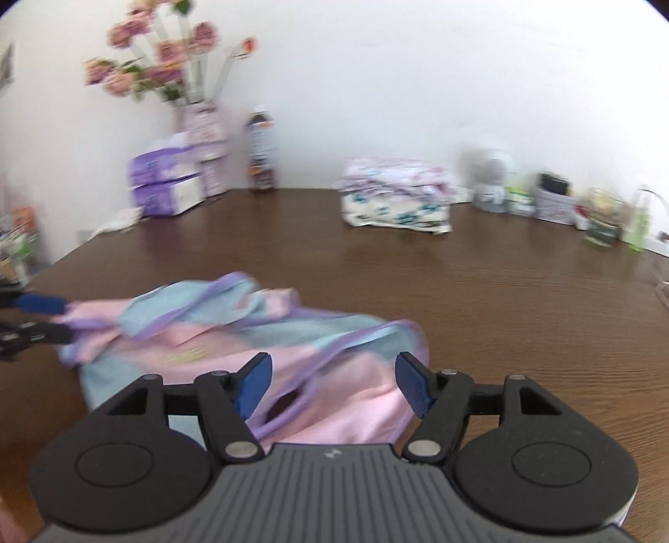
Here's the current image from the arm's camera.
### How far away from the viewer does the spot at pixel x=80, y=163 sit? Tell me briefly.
86.5 centimeters from the camera.

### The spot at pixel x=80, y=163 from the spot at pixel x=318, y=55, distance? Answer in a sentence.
It comes to 102.7 centimeters.

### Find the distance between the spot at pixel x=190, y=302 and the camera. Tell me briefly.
Estimated at 27.2 centimeters.

